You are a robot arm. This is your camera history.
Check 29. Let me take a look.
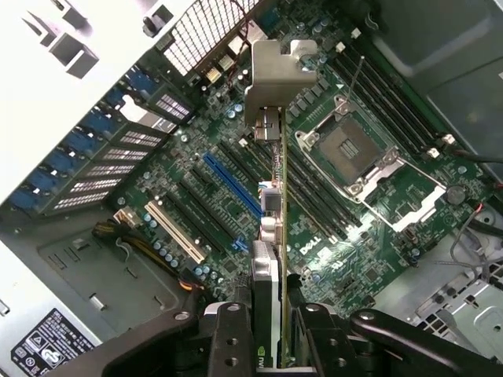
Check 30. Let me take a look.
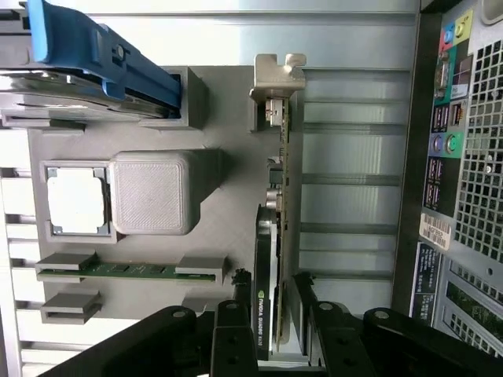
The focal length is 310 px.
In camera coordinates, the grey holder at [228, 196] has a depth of 25 cm.
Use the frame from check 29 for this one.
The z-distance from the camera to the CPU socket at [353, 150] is 33 cm.
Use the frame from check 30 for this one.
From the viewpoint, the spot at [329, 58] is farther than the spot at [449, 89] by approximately 3 cm.
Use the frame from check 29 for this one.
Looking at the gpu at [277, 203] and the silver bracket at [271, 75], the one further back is the gpu.
